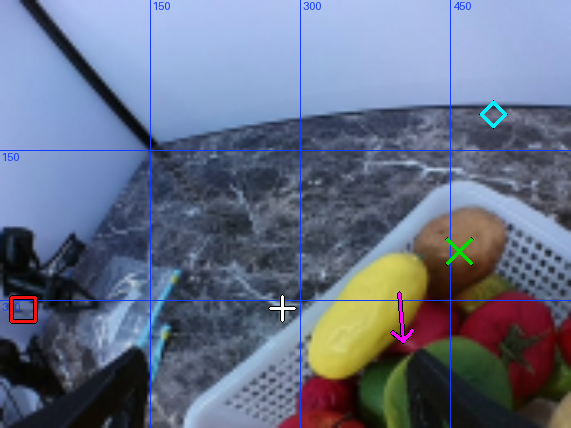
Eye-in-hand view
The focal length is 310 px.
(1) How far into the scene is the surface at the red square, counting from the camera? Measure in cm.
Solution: 62.3 centimetres
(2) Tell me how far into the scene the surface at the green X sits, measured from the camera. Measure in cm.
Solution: 20.1 centimetres
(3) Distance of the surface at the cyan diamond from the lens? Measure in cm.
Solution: 38.9 centimetres
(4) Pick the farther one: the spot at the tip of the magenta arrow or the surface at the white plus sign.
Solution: The surface at the white plus sign
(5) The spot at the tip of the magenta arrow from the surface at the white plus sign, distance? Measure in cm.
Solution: 19.1 centimetres
